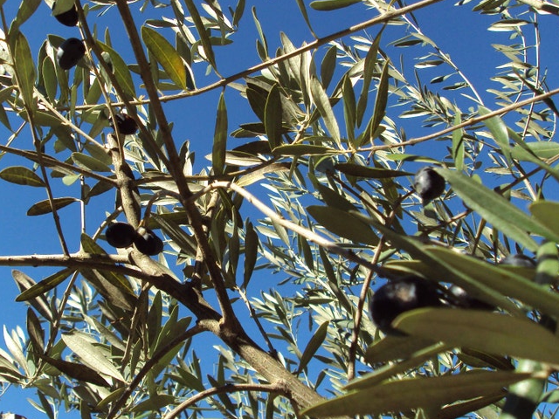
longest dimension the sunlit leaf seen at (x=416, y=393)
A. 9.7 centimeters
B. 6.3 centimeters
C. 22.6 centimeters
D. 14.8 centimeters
B. 6.3 centimeters
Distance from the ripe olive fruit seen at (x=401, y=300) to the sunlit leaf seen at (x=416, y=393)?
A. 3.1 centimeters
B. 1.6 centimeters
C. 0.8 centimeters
A. 3.1 centimeters
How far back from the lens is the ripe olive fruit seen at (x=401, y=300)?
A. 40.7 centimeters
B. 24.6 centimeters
B. 24.6 centimeters
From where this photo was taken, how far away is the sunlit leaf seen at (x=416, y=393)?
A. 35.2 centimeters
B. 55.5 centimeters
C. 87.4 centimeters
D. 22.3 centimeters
D. 22.3 centimeters
